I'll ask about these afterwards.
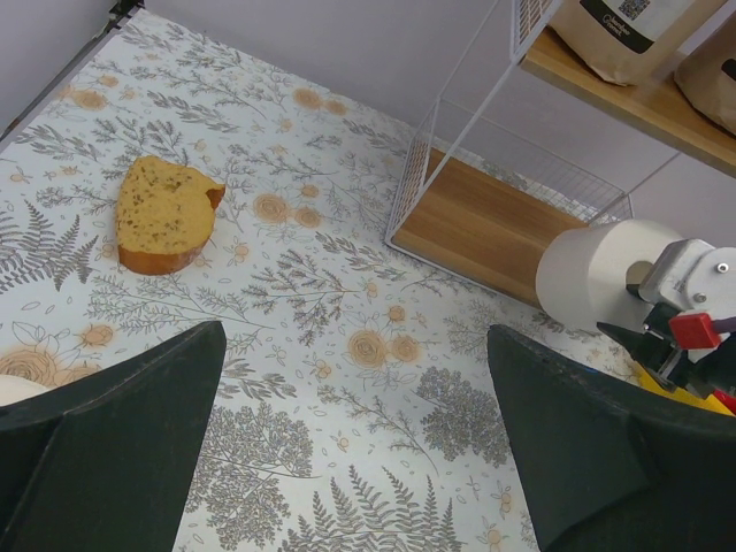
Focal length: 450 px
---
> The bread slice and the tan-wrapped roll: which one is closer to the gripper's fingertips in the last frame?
The bread slice.
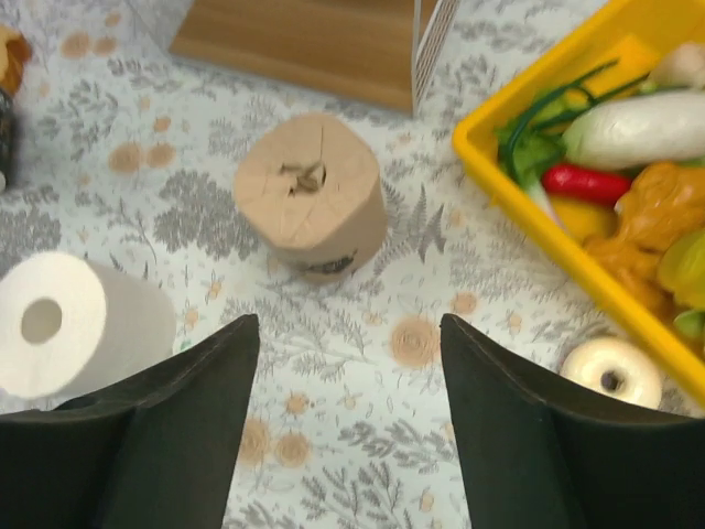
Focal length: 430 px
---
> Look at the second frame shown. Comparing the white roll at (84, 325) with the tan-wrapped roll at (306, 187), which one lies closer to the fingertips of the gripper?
The tan-wrapped roll.
